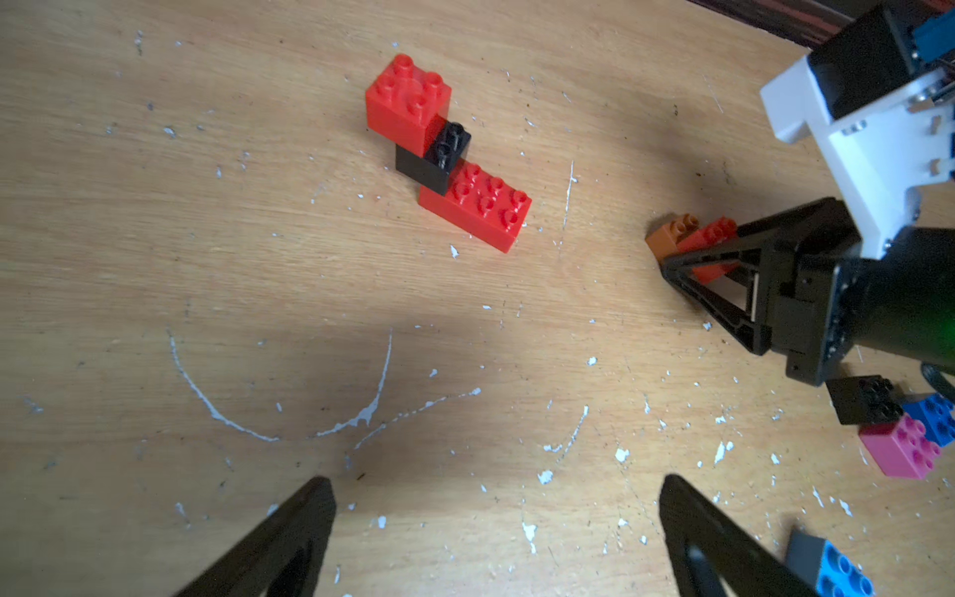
- Is it more than 36 centimetres in a straight line from the gripper's fingertips to the black brick at (438, 154)?
= No
- Of the two objects the orange-brown brick at (666, 235) and the longer red brick at (481, 212), which is at the greater distance from the gripper's fingertips?
= orange-brown brick
- is the orange-brown brick at (666, 235) farther from the camera than the red square brick at (405, 98) or closer? one word please
= farther
- Going by the photo, to move the orange-brown brick at (666, 235) to where the red square brick at (405, 98) is, would you go right or left?
= left
- Down or up in the picture: which way must the orange-brown brick at (666, 235) go to end up at the red square brick at (405, 98)?
= up
